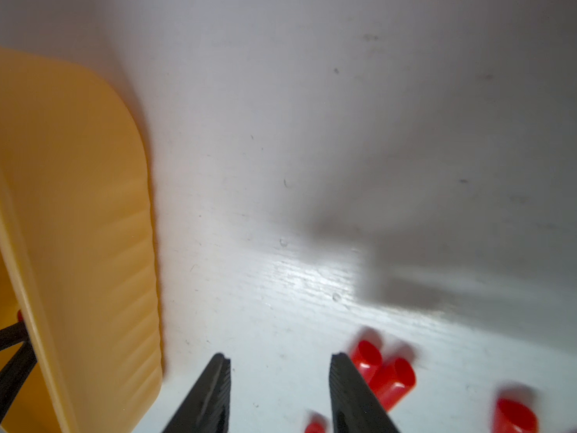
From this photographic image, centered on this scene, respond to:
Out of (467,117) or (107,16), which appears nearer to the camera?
(467,117)

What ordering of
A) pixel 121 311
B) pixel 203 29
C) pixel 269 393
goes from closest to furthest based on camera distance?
pixel 203 29, pixel 121 311, pixel 269 393

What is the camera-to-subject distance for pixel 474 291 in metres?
0.094

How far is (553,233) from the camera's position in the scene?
3.20 inches

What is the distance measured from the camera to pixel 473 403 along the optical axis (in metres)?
0.107

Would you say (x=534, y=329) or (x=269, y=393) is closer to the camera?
(x=534, y=329)

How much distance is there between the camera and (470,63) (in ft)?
0.252

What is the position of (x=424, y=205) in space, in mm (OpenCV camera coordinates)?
(46, -4, 92)

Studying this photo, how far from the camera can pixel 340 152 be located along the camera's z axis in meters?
0.097

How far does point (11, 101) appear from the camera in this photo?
0.243 feet

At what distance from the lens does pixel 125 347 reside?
133mm

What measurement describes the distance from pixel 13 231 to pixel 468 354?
16.0 cm

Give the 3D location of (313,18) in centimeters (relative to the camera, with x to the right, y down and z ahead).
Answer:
(0.8, -6.1, 8.7)

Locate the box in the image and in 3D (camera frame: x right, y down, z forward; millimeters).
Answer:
[64,187], at (-78, -9, 87)

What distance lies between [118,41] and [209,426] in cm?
15.1

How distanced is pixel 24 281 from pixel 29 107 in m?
0.052

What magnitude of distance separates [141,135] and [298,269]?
101mm

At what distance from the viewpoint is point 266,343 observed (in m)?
0.142
